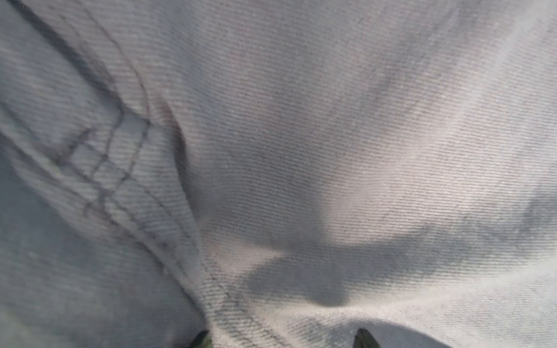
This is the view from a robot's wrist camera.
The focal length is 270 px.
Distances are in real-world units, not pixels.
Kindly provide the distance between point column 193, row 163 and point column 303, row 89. 4.3 cm
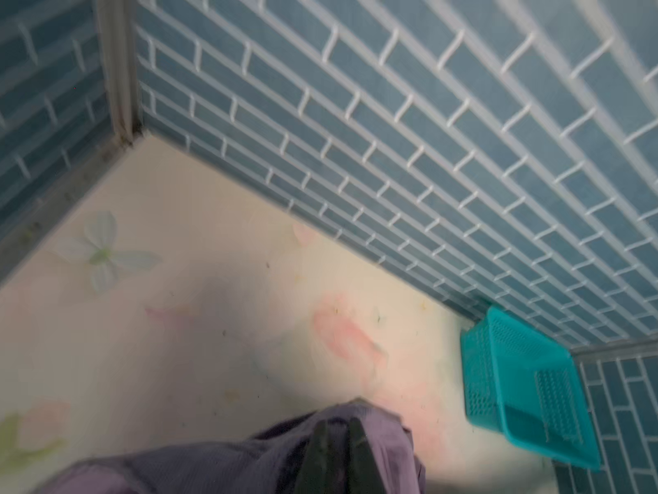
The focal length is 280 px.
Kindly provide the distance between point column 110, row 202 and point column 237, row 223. 18.4 cm
